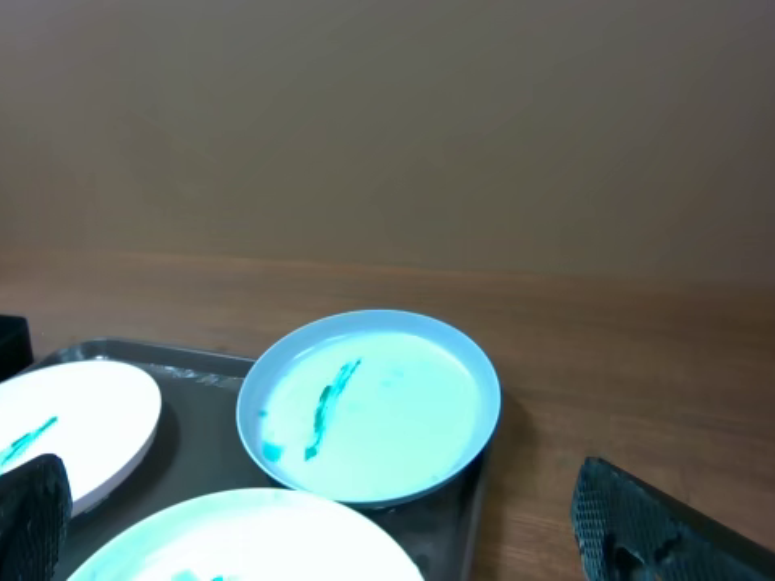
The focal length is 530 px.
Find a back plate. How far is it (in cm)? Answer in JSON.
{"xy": [368, 402], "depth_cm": 38.4}
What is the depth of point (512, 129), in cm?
53.6
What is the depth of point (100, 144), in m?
0.721
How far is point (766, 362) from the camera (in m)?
0.411
